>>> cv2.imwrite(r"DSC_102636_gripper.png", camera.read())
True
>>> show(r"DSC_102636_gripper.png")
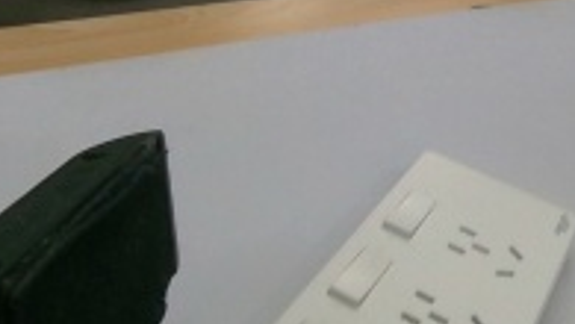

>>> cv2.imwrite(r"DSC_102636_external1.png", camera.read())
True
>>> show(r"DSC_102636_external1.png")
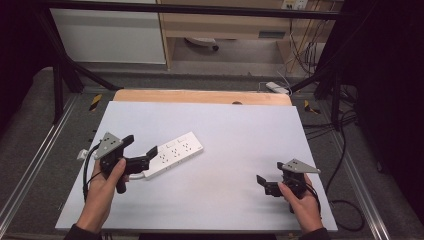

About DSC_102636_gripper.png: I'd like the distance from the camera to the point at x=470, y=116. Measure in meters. 0.393
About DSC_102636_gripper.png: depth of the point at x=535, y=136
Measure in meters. 0.379
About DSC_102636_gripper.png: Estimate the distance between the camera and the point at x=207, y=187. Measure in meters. 0.340
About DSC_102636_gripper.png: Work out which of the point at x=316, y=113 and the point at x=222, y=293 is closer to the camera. point at x=222, y=293
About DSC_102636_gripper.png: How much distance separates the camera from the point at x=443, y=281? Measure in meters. 0.262
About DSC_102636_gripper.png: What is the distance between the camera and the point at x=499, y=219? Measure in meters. 0.289
